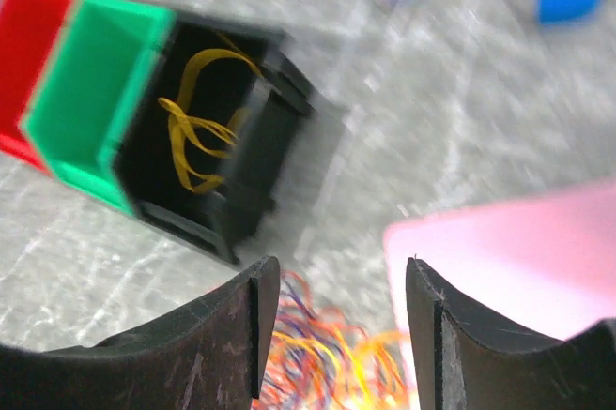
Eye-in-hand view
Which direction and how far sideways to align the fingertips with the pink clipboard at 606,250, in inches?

right by 6.8 in

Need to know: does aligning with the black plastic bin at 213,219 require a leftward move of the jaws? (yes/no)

yes

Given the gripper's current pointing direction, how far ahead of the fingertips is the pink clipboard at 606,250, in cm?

7.9 cm

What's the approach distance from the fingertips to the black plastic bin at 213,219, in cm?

10.9 cm

